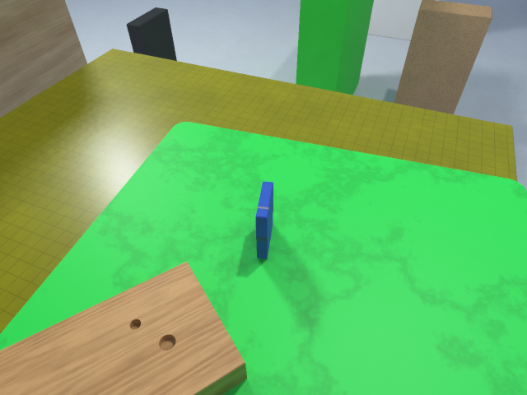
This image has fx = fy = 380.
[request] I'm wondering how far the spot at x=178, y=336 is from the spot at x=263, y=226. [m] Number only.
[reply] 0.106
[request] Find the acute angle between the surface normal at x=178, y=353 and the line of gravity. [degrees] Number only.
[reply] 0
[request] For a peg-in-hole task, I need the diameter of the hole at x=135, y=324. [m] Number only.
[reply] 0.008
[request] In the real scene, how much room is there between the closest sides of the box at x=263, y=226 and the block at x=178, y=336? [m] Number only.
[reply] 0.060
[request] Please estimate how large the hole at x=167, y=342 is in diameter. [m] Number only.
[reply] 0.011
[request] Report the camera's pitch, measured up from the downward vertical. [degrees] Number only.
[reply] 45
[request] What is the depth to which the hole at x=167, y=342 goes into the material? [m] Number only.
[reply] 0.006
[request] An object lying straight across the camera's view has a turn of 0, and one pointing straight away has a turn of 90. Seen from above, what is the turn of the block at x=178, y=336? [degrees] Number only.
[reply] 32
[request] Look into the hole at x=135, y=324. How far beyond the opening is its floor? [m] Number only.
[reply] 0.006
